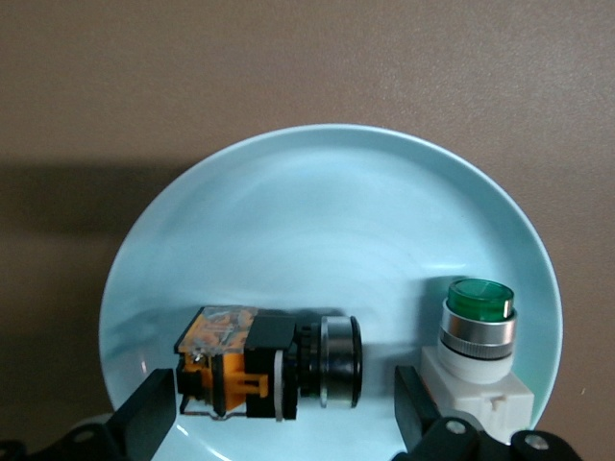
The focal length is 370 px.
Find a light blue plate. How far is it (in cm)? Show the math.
Location: (356, 220)
Opposite edges: (105, 292), (557, 292)
Size in pixels = 557 - 105 = 452 px
Actual size: about 17.5 cm
Distance from the camera = focal length * actual size / size in pixels = 370 * 17.5 / 452 = 14.3 cm
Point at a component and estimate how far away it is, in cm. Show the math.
Location: (248, 359)
Opposite edges: (178, 362), (361, 365)
Size in pixels = sqrt((361 - 178)^2 + (365 - 362)^2) = 183 px
Actual size: about 6.6 cm
Distance from the camera = focal length * actual size / size in pixels = 370 * 6.6 / 183 = 13.3 cm
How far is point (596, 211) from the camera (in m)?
0.154
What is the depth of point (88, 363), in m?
0.168
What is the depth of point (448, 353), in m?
0.143
